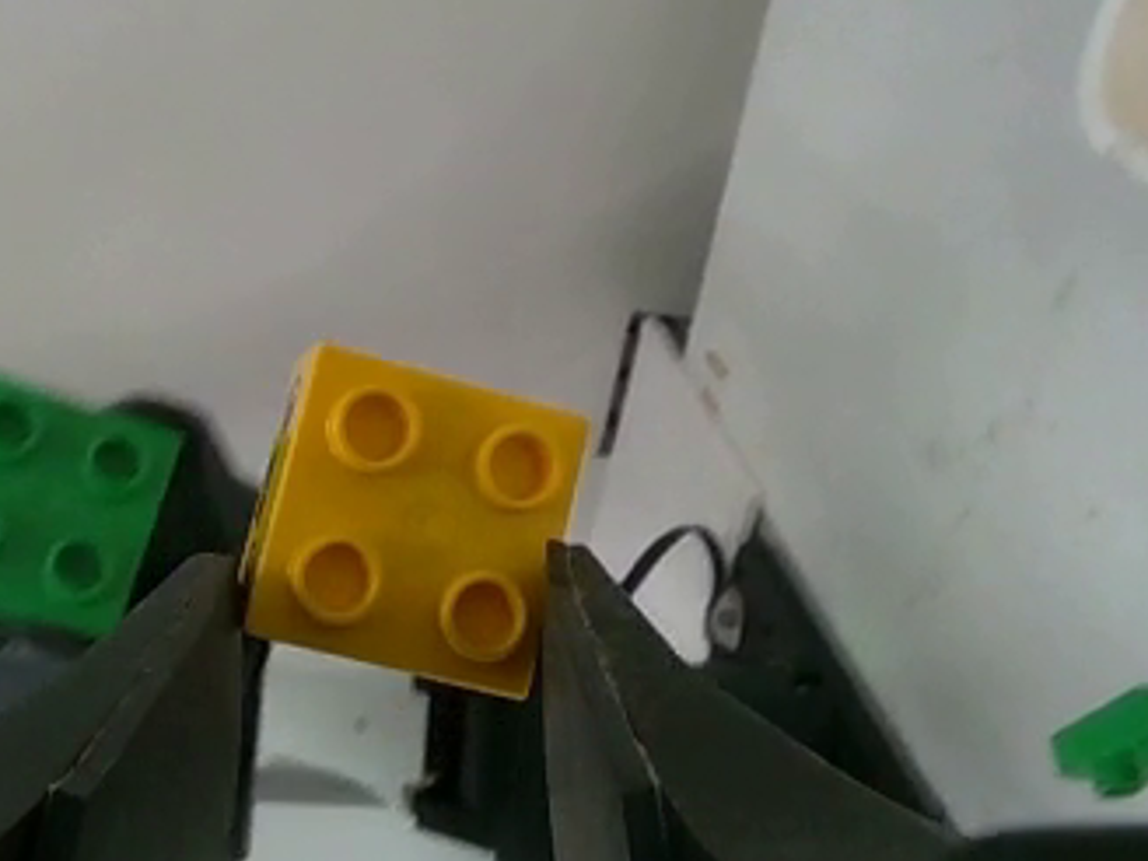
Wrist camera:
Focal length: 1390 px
The green brick near (36,512) is not as close as the yellow block near (418,484) to which side edge of the photo, right or left?
1. right
2. left

1

If the yellow block near (418,484) were exchanged with the green brick near (36,512), would the yellow block near (418,484) have to travel rightward in the camera's view?
1. no
2. yes

1

